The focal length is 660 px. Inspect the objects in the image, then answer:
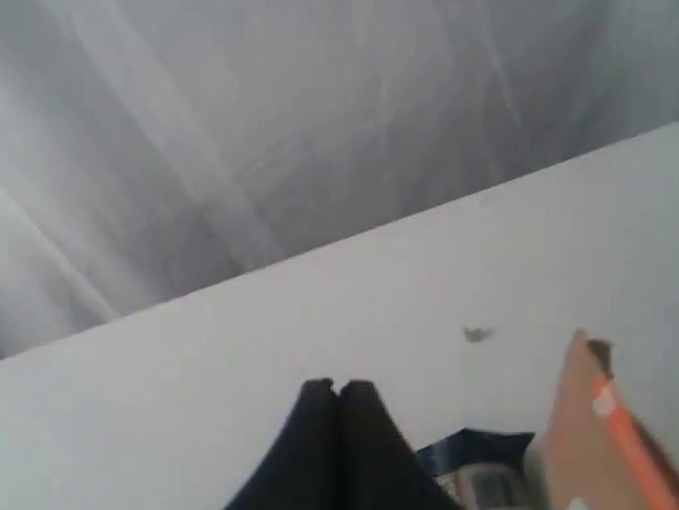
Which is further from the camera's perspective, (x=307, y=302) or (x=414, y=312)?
(x=307, y=302)

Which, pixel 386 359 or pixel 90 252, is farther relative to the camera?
pixel 90 252

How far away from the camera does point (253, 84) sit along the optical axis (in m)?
0.70

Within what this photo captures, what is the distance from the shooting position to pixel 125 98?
2.329 feet

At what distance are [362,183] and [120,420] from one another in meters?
0.37

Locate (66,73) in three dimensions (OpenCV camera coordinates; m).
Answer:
(-0.286, -0.190, 0.692)

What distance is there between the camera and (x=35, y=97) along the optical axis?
2.319 ft

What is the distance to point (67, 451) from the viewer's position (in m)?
0.65

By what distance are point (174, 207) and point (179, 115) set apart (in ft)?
0.40

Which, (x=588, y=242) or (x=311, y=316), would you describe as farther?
(x=311, y=316)

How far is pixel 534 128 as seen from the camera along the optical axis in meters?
0.74

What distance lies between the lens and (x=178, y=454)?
58.4cm

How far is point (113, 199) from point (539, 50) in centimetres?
50.4

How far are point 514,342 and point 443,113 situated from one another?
30.5cm

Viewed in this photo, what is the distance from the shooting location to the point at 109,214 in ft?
2.61

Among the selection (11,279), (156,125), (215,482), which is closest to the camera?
(215,482)

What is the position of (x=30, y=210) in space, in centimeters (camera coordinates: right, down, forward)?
(-36.9, -5.3, 78.8)

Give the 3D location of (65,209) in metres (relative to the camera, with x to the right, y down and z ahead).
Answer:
(-0.327, -0.055, 0.789)

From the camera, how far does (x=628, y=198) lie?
23.73 inches

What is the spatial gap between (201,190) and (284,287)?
6.46 inches

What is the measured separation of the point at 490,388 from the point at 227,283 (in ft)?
1.24

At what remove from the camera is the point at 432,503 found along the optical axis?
7.8 cm

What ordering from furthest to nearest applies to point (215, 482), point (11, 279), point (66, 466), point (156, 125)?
point (11, 279) → point (156, 125) → point (66, 466) → point (215, 482)
